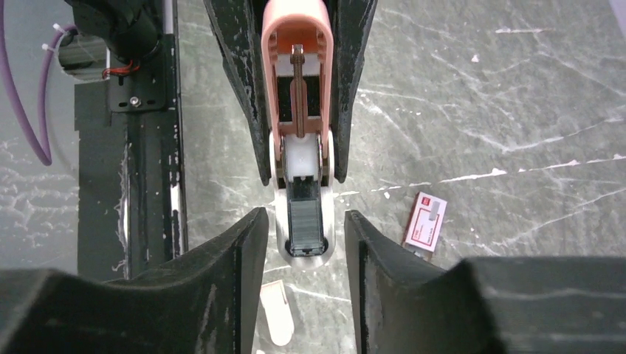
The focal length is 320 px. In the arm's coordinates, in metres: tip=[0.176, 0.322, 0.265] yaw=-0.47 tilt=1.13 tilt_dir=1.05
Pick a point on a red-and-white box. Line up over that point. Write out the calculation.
Red-and-white box: at (424, 224)
Where the gripper would land: (306, 215)
Gap right in the image: about 0.163 m
Gap up in the image: about 0.024 m, ignoring height (the point only appears below the landing spot because of the viewpoint)
Image right, in the arm's axes = (cos(yaw), sin(yaw)) = (cos(-0.47), sin(-0.47)) = (0.892, -0.453)
Image up, in the arm's axes = (-sin(yaw), cos(yaw)) = (0.453, 0.892)
Move = gap right * image right + gap up * image up = 0.163 * (0.892, -0.453) + 0.024 * (0.453, 0.892) = (0.156, -0.052) m
Goal = tip + move = (0.176, 0.322) + (0.156, -0.052) = (0.332, 0.270) m
Distance to move = sqrt(0.156^2 + (-0.052)^2) = 0.164 m
Lined up before moving (within 0.02 m)? 0.164 >= 0.02, so no
